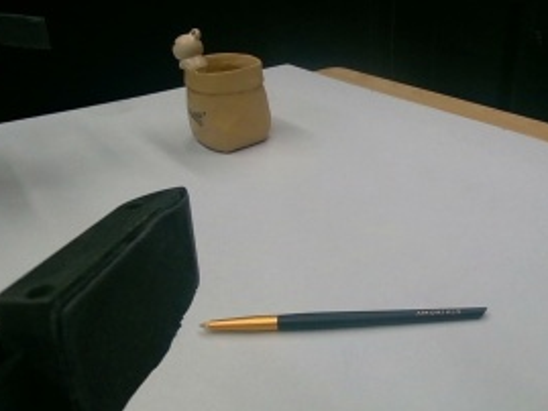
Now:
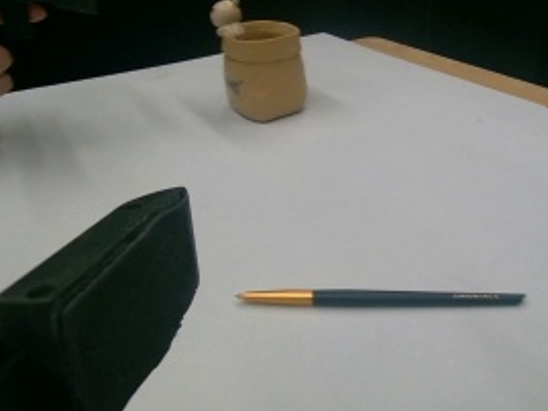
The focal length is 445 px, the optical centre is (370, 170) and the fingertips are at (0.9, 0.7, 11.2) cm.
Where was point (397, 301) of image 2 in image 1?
[363, 321]
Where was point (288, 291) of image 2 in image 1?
[253, 318]
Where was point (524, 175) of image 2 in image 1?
[486, 194]
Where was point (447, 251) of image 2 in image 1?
[412, 270]
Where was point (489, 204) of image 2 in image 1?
[454, 223]
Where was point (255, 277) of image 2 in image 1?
[220, 305]
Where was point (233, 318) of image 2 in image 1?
[197, 348]
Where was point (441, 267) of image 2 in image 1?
[406, 286]
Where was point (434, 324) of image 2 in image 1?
[401, 342]
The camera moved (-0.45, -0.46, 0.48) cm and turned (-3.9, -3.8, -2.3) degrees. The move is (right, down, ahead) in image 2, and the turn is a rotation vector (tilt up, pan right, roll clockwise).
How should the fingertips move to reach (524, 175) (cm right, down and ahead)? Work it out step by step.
Match in image 1: (486, 194)
Lens distortion: small
Corrected for the turn = (486, 194) rotated by (3.9, 3.8, 2.3) degrees = (517, 169)
Shift in x = 517 - 524 = -7 px, too small to triangulate
Depth by eye ≈ 33.7 cm
Right of the camera = (x - centre x) * depth / focal length = (524 - 370) * 33.7 / 445 = 11.7 cm
Down from the camera = (y - centre y) * depth / focal length = (175 - 170) * 33.7 / 445 = 0.4 cm
From the fingertips = (right, down, depth) - fingertips = (11.7, 0.4, 33.7) - (0.9, 0.7, 11.2) = (10.8, -0.3, 22.5) cm
Is that point where the fingertips would close? no
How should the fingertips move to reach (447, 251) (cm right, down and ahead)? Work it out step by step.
Match in image 1: (412, 270)
Lens distortion: small, but the shift is too small to rely on once the turn is undone
Depth by eye ≈ 26.3 cm
Right of the camera = (x - centre x) * depth / focal length = (447 - 370) * 26.3 / 445 = 4.6 cm
Down from the camera = (y - centre y) * depth / focal length = (251 - 170) * 26.3 / 445 = 4.8 cm
From the fingertips = (right, down, depth) - fingertips = (4.6, 4.8, 26.3) - (0.9, 0.7, 11.2) = (3.7, 4.1, 15.1) cm
Is that point where the fingertips would close? no
